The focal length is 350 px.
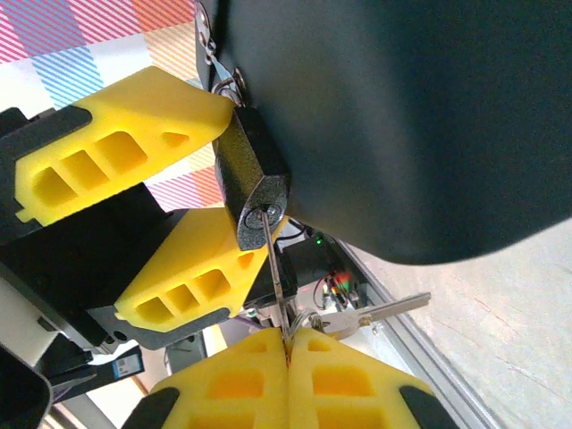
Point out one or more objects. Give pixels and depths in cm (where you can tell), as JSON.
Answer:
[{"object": "padlock", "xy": [250, 192], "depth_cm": 9.0}, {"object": "box", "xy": [401, 116], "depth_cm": 5.0}, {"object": "key", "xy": [274, 268]}]

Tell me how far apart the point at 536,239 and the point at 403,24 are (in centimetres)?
17.4

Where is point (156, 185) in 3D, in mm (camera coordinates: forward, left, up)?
(713, 254, 62)

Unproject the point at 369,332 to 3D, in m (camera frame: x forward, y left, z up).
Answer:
(0.475, -0.119, -0.159)

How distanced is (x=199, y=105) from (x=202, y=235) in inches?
2.09

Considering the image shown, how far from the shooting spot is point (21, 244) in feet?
0.379

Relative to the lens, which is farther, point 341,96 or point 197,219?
point 197,219

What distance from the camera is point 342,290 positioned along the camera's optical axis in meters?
0.488

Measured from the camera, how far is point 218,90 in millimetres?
116

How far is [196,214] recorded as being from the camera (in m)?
0.158

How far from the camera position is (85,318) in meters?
0.128

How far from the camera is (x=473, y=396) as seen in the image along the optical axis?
28.1 centimetres

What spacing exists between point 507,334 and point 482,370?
5.5 centimetres

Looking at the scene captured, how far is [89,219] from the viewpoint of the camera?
5.53 inches

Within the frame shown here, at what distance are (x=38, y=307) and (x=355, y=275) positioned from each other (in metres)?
0.359

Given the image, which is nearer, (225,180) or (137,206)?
(225,180)

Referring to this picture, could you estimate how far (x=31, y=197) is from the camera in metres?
0.098

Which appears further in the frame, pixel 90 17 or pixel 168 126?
pixel 90 17
